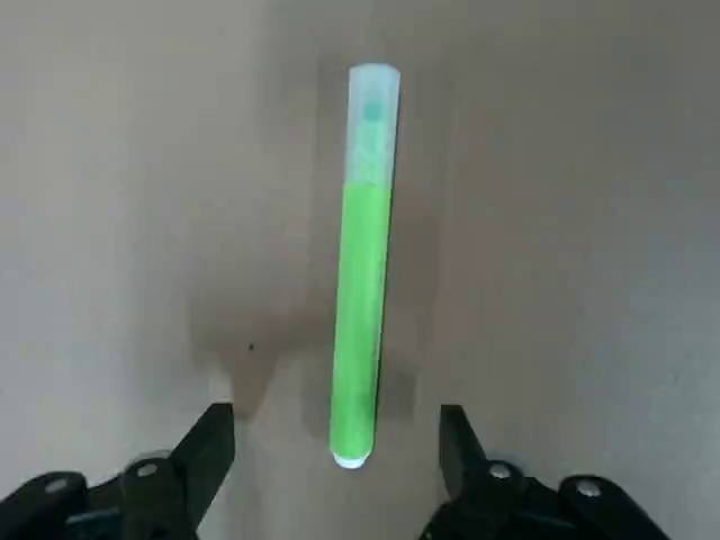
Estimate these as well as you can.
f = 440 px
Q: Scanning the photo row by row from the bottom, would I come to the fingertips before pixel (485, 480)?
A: No.
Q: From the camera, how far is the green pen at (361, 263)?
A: 14.5 centimeters.
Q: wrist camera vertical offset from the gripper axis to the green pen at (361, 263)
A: 5.6 centimeters up.
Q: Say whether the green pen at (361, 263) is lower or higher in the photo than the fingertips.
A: Higher.
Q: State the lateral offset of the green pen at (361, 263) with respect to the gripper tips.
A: 0.8 centimeters right.
